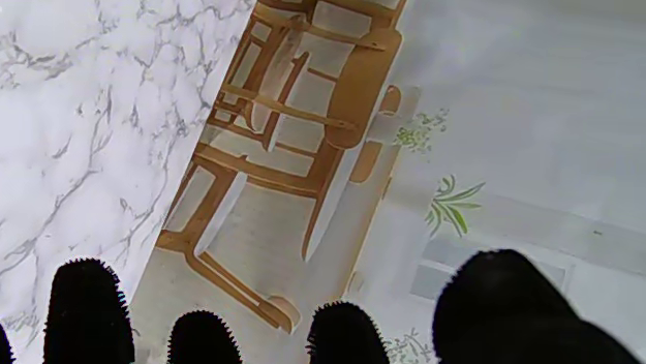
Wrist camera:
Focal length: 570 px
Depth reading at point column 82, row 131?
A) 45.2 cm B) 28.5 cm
B) 28.5 cm
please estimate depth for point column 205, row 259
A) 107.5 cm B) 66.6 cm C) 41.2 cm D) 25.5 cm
B) 66.6 cm
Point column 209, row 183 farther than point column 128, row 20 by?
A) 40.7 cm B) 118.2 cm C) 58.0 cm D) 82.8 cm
A) 40.7 cm
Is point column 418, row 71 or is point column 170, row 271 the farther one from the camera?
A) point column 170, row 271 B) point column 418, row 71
B) point column 418, row 71
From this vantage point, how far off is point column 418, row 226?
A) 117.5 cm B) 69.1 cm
B) 69.1 cm
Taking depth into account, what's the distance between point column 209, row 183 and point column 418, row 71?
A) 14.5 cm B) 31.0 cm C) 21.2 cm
B) 31.0 cm
